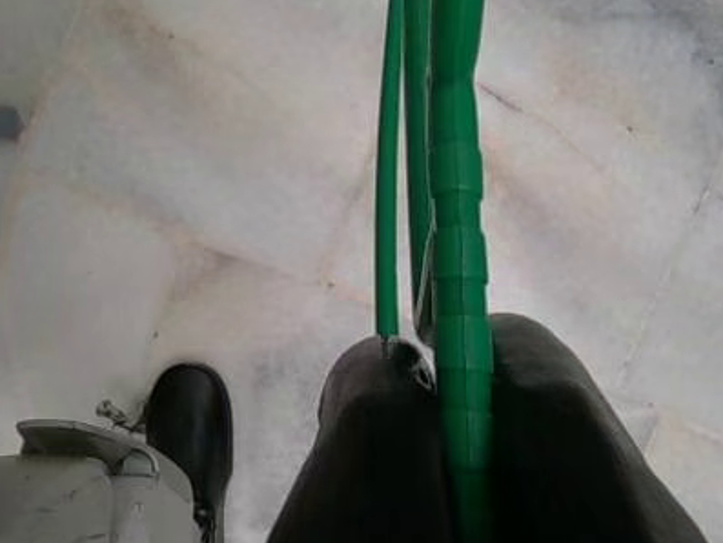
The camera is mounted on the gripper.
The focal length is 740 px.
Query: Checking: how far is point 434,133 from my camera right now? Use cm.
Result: 7.5 cm or so.
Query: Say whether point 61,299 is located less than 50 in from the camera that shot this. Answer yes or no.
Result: yes
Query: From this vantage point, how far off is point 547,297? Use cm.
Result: Somewhere near 64.1 cm.
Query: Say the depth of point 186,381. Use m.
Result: About 0.591 m.
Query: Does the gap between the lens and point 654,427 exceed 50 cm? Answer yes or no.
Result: yes
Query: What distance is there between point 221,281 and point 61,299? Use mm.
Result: I get 133 mm.
